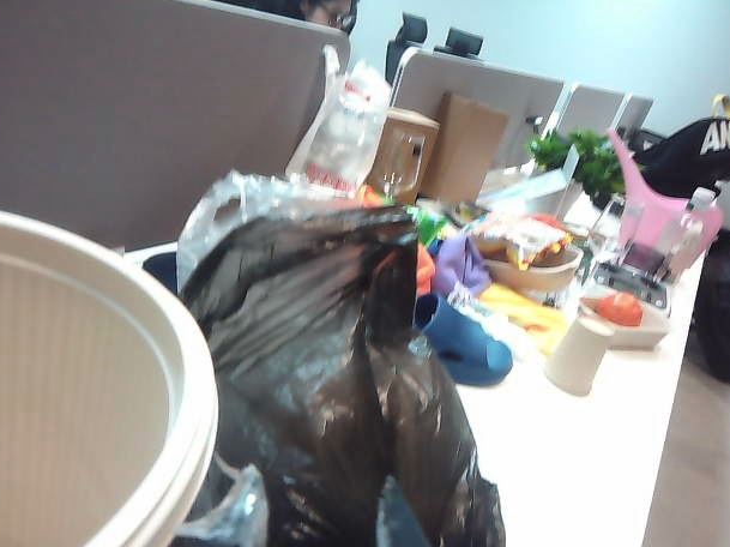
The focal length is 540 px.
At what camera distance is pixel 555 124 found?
2.137 meters

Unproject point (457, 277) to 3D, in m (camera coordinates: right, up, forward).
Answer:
(0.157, -0.007, 0.923)

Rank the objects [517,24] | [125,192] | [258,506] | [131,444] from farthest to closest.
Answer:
1. [517,24]
2. [125,192]
3. [131,444]
4. [258,506]

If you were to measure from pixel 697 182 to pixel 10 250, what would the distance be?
1.859m

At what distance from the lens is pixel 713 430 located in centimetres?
213.7

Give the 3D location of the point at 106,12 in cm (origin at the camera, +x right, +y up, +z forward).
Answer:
(-26.2, 26.4, 56.2)

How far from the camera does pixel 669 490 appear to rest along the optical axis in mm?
1723

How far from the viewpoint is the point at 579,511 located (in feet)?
1.875

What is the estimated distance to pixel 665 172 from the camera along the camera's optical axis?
1.689 metres

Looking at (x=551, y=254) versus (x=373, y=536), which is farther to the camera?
(x=551, y=254)

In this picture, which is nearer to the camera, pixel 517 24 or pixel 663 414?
pixel 663 414

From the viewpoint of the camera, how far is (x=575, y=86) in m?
2.188

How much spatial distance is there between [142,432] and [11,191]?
0.435 metres

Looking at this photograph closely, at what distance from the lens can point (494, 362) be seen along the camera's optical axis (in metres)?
0.734

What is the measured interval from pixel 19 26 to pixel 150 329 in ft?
1.369

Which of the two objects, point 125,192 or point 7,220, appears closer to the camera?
point 7,220

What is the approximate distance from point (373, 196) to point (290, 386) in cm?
59.9

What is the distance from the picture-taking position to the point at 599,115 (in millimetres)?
2705

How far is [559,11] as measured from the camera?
13.115 ft

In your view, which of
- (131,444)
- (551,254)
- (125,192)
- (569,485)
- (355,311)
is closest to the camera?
(131,444)

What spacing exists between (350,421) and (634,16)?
4.371 m

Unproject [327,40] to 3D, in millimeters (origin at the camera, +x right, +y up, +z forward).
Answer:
(-57, 361, 851)

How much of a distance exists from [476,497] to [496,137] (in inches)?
42.62
